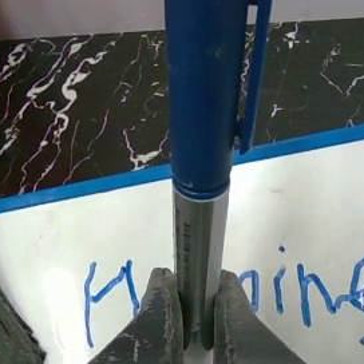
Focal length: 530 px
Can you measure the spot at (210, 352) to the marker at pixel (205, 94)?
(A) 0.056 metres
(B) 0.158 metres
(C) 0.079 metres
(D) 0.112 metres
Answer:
(C)
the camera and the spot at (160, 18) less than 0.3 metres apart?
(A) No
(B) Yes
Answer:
(A)
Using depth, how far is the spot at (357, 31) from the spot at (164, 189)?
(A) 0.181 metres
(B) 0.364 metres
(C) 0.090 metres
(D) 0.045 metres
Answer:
(B)
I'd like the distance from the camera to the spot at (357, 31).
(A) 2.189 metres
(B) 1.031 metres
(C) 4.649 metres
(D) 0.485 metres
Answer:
(D)
